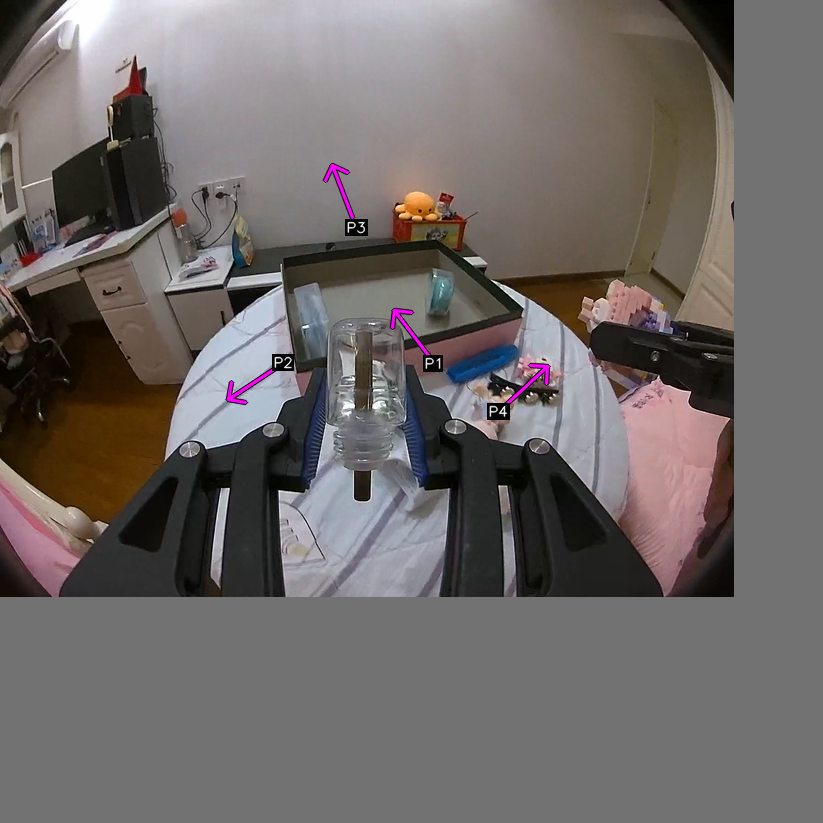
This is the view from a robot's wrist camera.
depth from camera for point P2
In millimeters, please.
274 millimeters
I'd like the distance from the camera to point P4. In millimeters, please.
272 millimeters
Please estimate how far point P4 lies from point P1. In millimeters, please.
225 millimeters
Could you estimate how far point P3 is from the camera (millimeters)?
1223 millimeters
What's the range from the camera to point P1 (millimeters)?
405 millimeters
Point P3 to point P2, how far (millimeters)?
1207 millimeters
